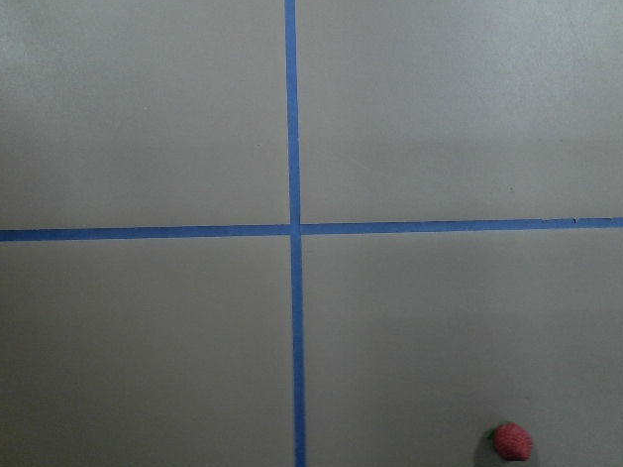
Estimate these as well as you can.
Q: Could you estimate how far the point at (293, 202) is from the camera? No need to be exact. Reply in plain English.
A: The depth is 40 centimeters.
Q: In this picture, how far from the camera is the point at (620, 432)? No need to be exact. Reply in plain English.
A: Its depth is about 40 centimeters.
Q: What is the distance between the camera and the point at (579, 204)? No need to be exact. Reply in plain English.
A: The point at (579, 204) sits about 41 centimeters away.
